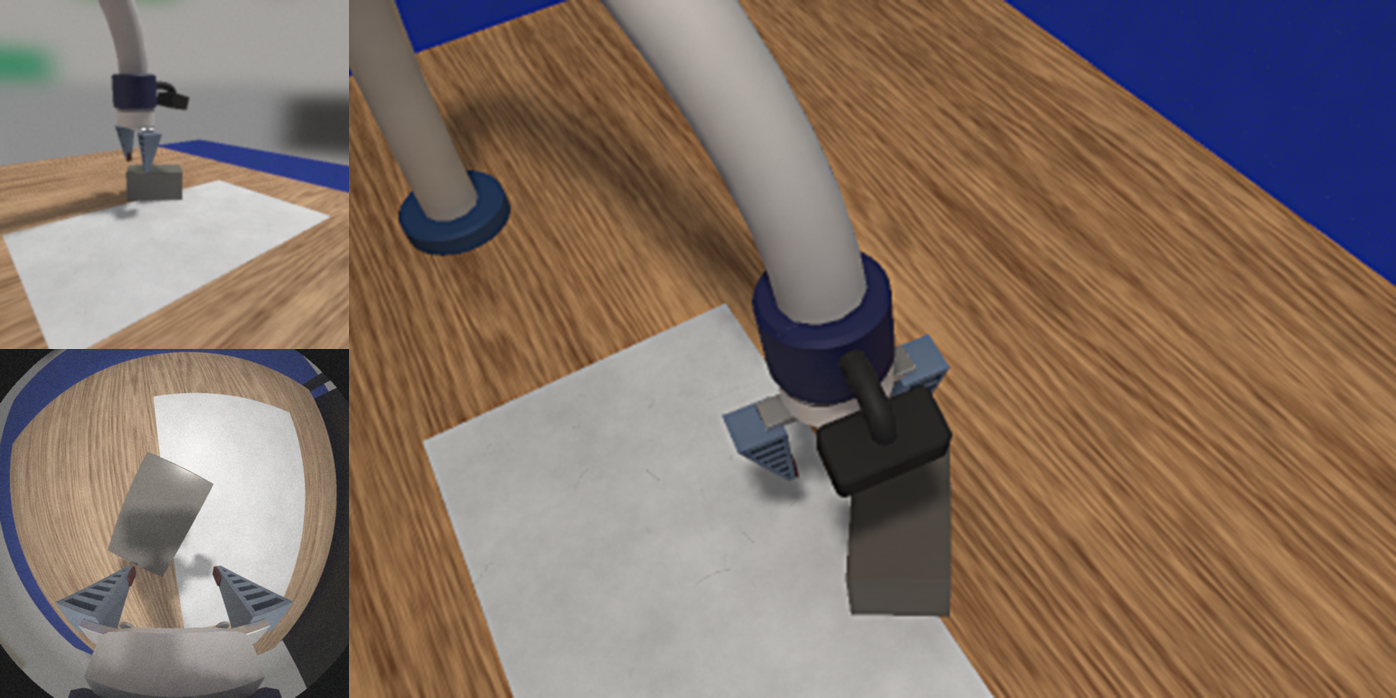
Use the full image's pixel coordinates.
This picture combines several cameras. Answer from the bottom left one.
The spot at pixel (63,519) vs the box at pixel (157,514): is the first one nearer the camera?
No.
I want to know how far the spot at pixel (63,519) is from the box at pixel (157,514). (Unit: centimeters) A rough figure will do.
18cm.
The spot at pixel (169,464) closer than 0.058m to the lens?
No.
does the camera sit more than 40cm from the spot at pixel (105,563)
No.
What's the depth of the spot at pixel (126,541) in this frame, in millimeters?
115mm.
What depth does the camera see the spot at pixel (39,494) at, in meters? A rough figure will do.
0.16m.
